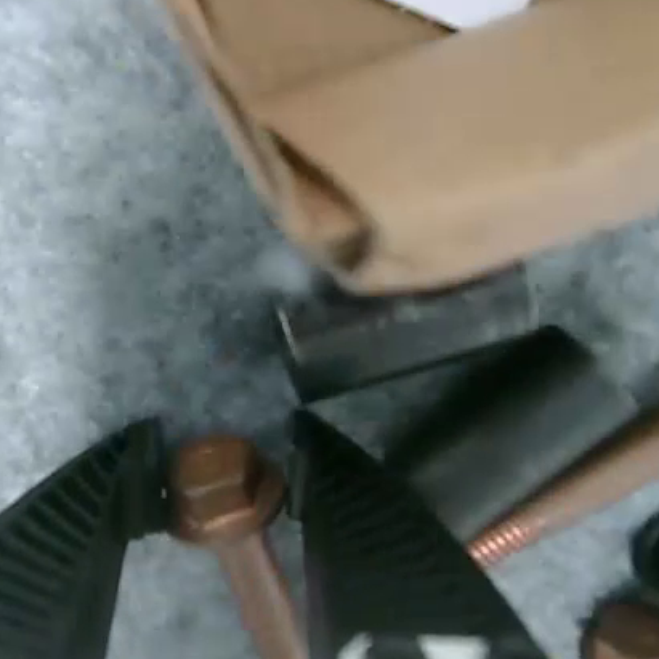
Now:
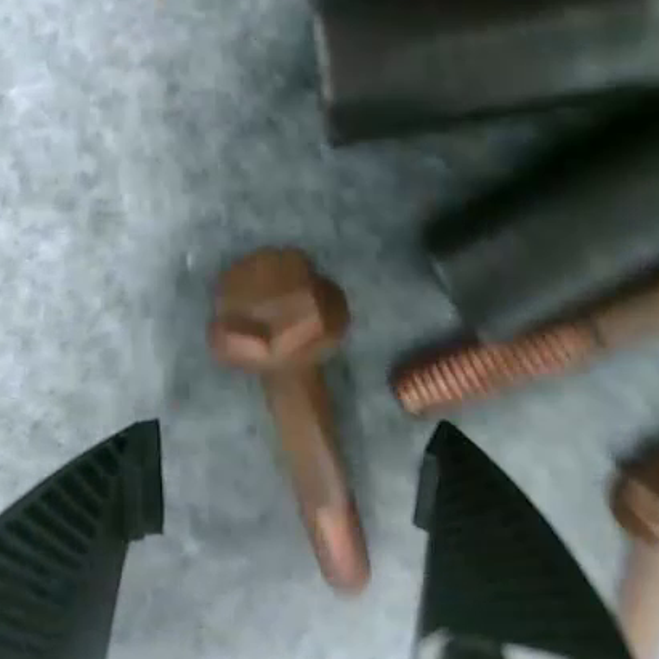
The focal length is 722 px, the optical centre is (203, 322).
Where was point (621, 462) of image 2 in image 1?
[581, 624]
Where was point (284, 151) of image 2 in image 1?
[258, 401]
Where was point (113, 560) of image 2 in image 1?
on the gripper
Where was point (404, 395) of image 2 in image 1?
hidden
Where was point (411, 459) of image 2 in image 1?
hidden
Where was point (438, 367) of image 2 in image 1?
hidden
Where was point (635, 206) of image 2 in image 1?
[545, 421]
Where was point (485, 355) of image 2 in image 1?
hidden
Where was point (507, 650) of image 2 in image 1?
on the gripper
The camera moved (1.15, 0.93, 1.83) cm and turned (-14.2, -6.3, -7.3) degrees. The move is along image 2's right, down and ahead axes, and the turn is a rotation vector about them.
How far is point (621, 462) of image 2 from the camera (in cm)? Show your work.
Same point in image 1: (581, 624)
Lens distortion: small
Without the rotation = (581, 624) rotated by (14.2, 6.3, 7.3) degrees = (623, 490)
Disparity in y = 490 − 462 = 28 px
Pixels from centre = 490 − 322 = 168 px
Depth = (focal length × move down − pixels from centre × move ahead) ÷ disparity = (722 × 0.93 − 168 × 1.83) ÷ 28 = (671.46 − 307.44) ÷ 28 = 364.02 ÷ 28 = 13.0 cm
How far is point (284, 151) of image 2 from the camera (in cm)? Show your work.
Same point in image 1: (258, 401)
Lens distortion: small
Without the rotation = (258, 401) rotated by (14.2, 6.3, 7.3) degrees = (340, 233)
Disparity in y = 233 − 151 = 82 px
Pixels from centre = 233 − 322 = -89 px
Depth = (focal length × move down − pixels from centre × move ahead) ÷ disparity = (722 × 0.93 − (-89) × 1.83) ÷ 82 = (671.46 − (-162.87)) ÷ 82 = 834.33 ÷ 82 = 10.2 cm
